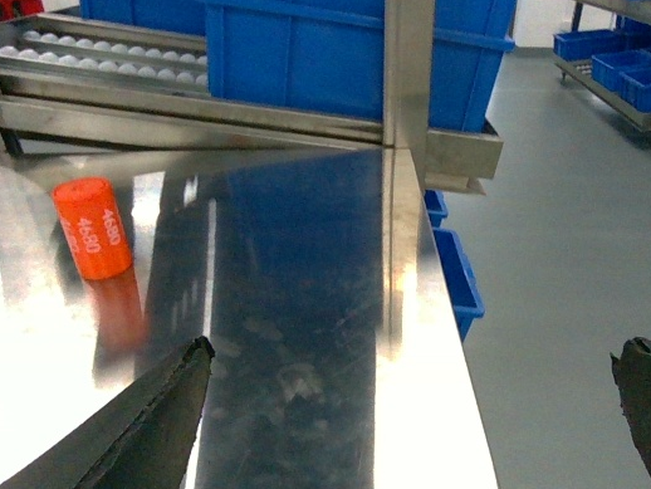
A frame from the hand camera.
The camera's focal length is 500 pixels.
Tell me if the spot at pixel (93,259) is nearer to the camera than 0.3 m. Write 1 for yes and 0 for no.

0

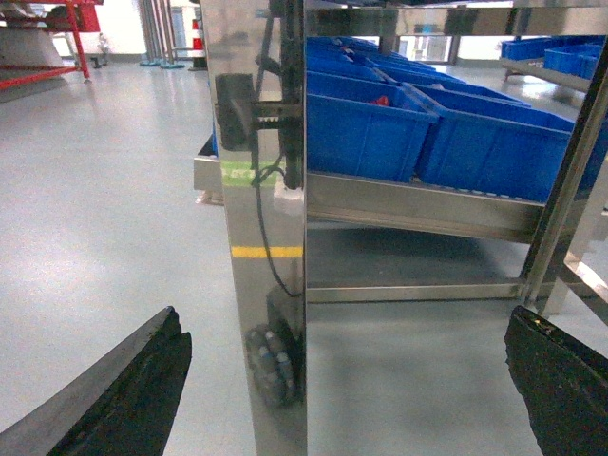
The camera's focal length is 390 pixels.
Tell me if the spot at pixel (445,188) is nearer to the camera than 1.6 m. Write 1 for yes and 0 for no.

1

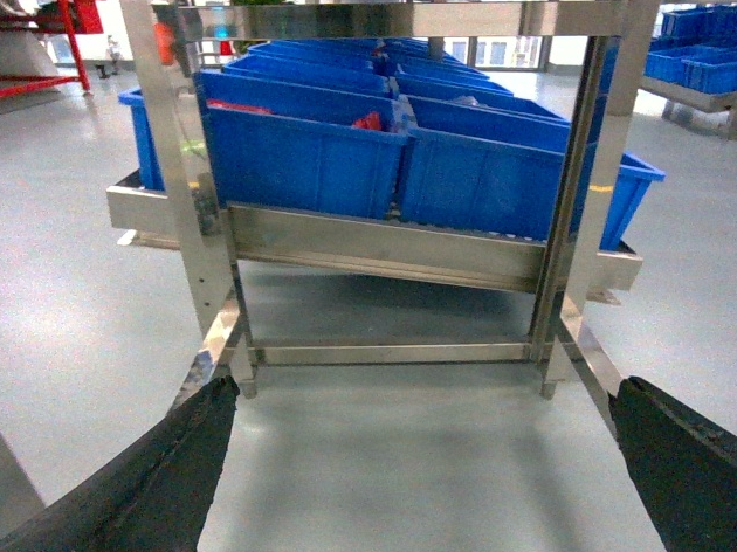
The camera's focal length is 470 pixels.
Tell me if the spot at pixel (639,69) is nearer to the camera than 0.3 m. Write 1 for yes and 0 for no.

0

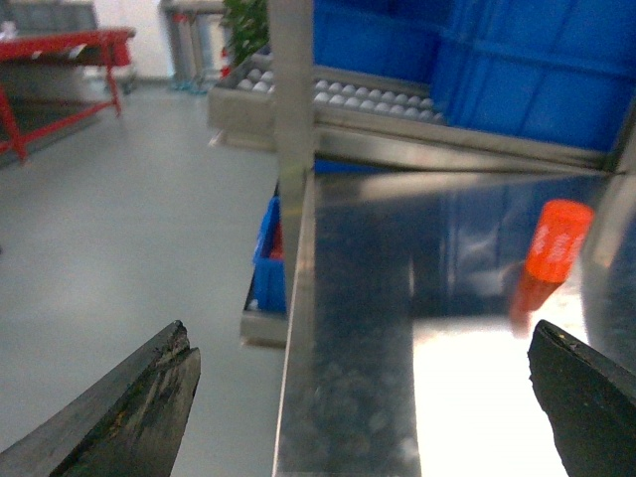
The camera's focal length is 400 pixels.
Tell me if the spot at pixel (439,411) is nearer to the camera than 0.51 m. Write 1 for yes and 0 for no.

1

